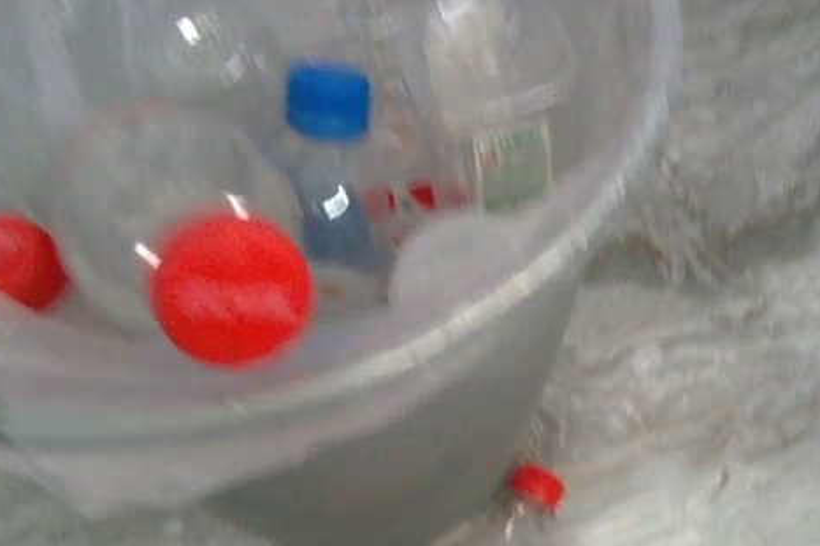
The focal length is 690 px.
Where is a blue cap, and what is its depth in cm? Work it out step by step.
Position in the image: (329, 97)
Endpoints: (287, 100), (370, 104)
Apparent span = √((370 - 287)² + (104 - 100)²) = 83 px
Real span ≈ 2.9 cm
Distance from the camera = focal length × real span / apparent span = 690 × 2.9 / 83 = 24.1 cm
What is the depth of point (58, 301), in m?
0.20
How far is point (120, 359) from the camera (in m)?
0.17
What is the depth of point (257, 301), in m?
0.13
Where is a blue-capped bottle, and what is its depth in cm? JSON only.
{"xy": [320, 151], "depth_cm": 24.6}
